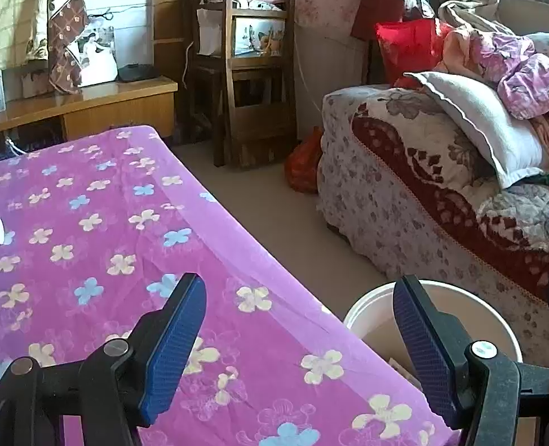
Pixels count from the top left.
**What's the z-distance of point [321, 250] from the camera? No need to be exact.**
about 116 cm

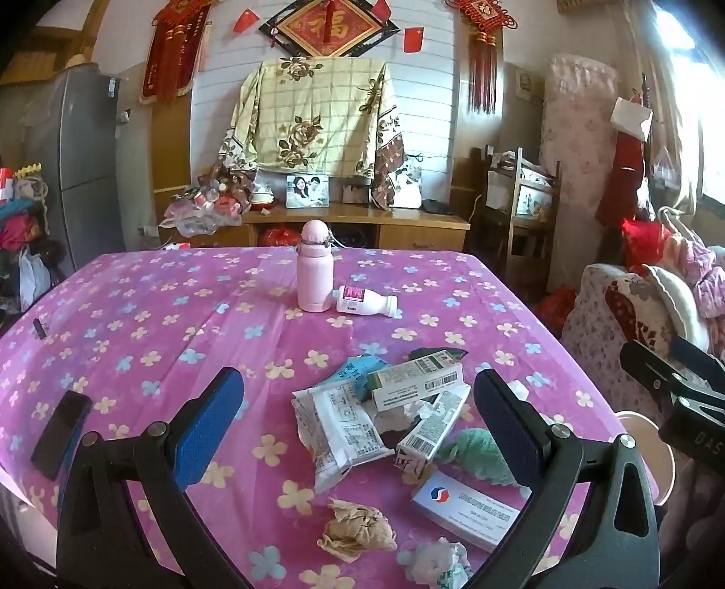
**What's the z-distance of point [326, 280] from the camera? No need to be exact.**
about 51 cm

